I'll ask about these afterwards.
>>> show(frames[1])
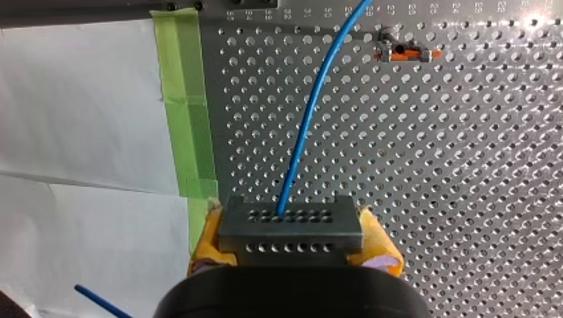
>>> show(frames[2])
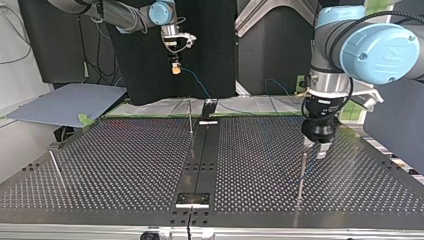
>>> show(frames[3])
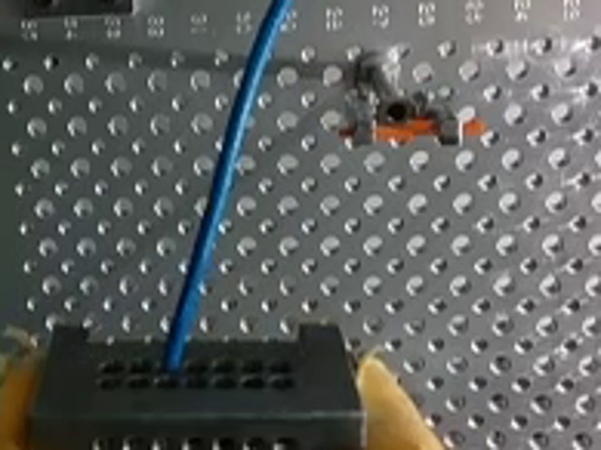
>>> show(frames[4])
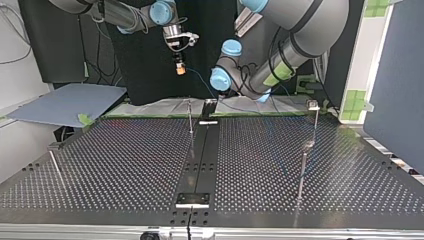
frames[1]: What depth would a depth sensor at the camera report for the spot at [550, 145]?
Approx. 40.9 centimeters
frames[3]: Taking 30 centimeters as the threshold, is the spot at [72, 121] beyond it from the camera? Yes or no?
Yes
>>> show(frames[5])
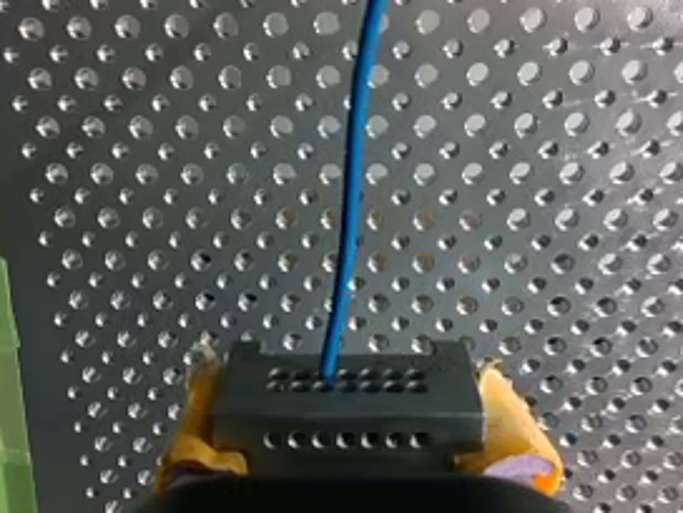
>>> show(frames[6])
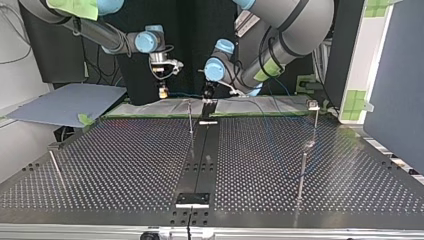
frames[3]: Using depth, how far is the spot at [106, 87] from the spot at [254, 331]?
Approx. 13.9 centimeters
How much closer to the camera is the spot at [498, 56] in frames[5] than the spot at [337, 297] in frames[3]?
15.2 centimeters
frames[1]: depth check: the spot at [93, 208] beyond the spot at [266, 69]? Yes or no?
Yes
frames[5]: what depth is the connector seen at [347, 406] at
Approx. 11.5 centimeters
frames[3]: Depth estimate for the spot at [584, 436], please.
Approx. 47.8 centimeters
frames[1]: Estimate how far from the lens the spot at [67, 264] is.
Approx. 59.6 centimeters
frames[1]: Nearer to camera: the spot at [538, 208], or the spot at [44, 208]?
The spot at [538, 208]
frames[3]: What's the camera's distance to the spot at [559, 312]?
Approx. 45.7 centimeters
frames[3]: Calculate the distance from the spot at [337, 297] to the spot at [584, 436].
Approx. 14.1 centimeters
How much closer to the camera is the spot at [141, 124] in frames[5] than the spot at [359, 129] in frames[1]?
11.0 centimeters
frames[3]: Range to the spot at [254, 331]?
Approx. 46.1 centimeters
